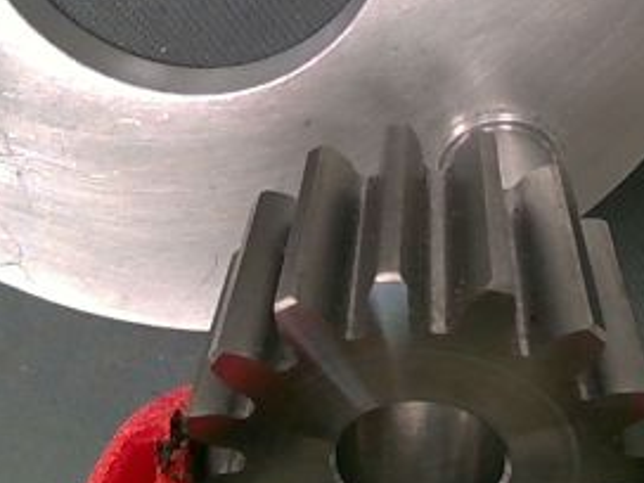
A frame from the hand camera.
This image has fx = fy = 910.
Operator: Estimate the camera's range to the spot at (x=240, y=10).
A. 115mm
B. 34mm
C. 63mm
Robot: A
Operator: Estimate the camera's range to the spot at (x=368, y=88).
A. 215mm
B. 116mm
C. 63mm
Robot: B
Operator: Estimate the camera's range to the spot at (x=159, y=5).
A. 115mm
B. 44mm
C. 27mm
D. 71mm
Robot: A
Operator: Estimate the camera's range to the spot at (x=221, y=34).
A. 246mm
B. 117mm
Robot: B
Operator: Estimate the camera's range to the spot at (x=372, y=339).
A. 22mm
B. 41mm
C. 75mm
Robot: C
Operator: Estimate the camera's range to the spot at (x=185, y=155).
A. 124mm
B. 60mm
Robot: A
